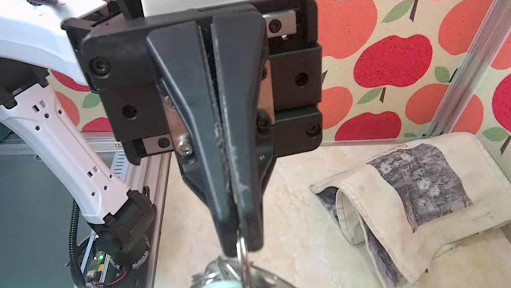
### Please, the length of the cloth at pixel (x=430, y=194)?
The estimate for the length of the cloth at pixel (x=430, y=194) is 34.8 cm.

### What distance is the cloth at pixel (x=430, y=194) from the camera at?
The distance between the lens and the cloth at pixel (x=430, y=194) is 63.2 cm.

